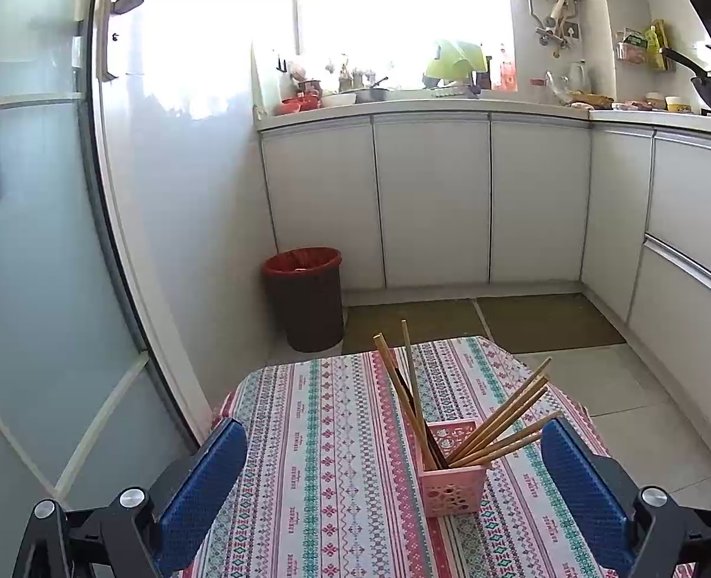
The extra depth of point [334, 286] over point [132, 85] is 69.0 centimetres.
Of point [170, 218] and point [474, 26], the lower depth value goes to point [170, 218].
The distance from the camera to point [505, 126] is 109.6 centimetres.
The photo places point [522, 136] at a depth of 110.2 centimetres.
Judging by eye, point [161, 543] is 5.9 centimetres from the camera.
